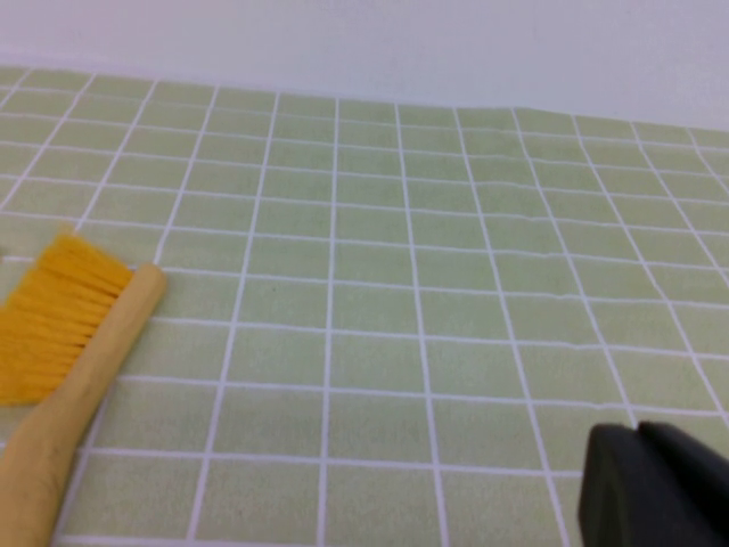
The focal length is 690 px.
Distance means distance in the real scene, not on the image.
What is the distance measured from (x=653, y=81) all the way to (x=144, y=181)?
411 mm

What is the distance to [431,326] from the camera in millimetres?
373

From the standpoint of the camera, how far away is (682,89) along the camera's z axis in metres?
0.576

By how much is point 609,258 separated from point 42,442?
33.8 cm

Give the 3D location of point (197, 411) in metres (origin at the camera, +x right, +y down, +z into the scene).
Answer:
(-0.074, 0.056, 0.311)

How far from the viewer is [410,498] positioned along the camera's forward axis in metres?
0.292

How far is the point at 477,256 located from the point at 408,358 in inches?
4.07

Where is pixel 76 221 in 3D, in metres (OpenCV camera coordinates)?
(-0.166, -0.039, 0.405)

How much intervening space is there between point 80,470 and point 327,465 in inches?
3.97

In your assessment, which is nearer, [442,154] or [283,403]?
[283,403]

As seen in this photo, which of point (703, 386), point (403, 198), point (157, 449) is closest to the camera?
point (157, 449)

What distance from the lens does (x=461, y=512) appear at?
0.950ft

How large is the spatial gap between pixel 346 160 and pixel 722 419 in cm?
28.8

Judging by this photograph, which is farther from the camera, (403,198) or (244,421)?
(403,198)

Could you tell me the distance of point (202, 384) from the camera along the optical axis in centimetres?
32.3

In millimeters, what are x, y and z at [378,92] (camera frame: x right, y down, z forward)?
(13, -162, 574)

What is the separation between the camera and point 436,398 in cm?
33.5

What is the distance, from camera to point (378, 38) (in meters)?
0.544

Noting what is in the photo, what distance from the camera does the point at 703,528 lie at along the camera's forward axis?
84 mm

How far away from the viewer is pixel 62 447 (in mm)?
273

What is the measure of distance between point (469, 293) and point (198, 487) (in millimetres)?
189

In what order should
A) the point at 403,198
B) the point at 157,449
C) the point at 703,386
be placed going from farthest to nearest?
1. the point at 403,198
2. the point at 703,386
3. the point at 157,449

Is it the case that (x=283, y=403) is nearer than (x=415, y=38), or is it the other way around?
(x=283, y=403)
